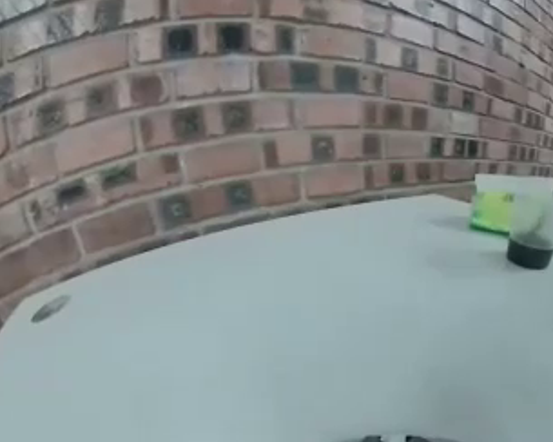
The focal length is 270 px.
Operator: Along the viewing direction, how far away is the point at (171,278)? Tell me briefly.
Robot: Roughly 32 centimetres.
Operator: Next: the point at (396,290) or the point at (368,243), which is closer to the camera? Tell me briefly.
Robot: It looks like the point at (396,290) is nearer.
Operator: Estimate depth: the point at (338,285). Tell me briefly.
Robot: Close to 23 centimetres.
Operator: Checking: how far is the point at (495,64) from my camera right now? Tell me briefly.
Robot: 55 centimetres, roughly.
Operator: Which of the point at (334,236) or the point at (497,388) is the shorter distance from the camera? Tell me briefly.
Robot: Pretty sure it's the point at (497,388).
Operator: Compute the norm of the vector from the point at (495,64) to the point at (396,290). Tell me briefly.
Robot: About 73 centimetres apart.
